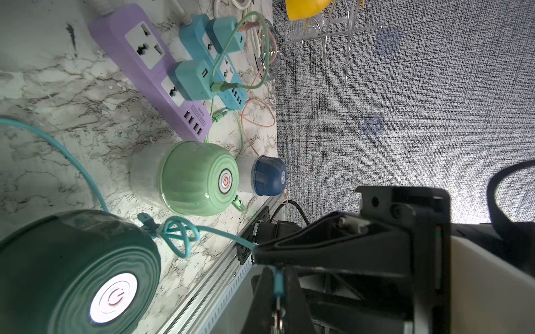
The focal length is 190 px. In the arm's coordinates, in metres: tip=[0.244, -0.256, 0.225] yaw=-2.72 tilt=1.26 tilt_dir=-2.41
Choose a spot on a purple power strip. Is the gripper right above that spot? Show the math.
Purple power strip: at (136, 66)
Where the gripper would land: (133, 240)
Gap right in the image: about 0.074 m
Gap up in the image: about 0.135 m
Image right, in the arm's axes = (cos(yaw), sin(yaw)) = (cos(-2.72), sin(-2.72)) = (-0.912, -0.409)
Image up, in the arm's axes = (-sin(yaw), cos(yaw)) = (0.409, -0.912)
Move = gap right * image right + gap up * image up = 0.074 * (-0.912, -0.409) + 0.135 * (0.409, -0.912) = (-0.012, -0.153) m
Goal = tip + move = (0.244, -0.256) + (-0.012, -0.153) = (0.232, -0.409) m
Length of the move = sqrt((-0.012)^2 + (-0.153)^2) = 0.153 m
Lined up (within 0.02 m)? 0.153 >= 0.02, so no
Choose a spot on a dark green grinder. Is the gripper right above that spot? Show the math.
Dark green grinder: at (72, 269)
Where the gripper would land: (133, 240)
Gap right in the image: about -0.031 m
Gap up in the image: about 0.000 m
Image right, in the arm's axes = (cos(yaw), sin(yaw)) = (cos(-2.72), sin(-2.72)) = (-0.912, -0.409)
Image up, in the arm's axes = (-sin(yaw), cos(yaw)) = (0.409, -0.912)
Move = gap right * image right + gap up * image up = -0.031 * (-0.912, -0.409) + 0.000 * (0.409, -0.912) = (0.028, 0.013) m
Goal = tip + move = (0.244, -0.256) + (0.028, 0.013) = (0.272, -0.243) m
Length of the move = sqrt(0.028^2 + 0.013^2) = 0.031 m
Lined up (within 0.02 m)? 0.031 >= 0.02, so no
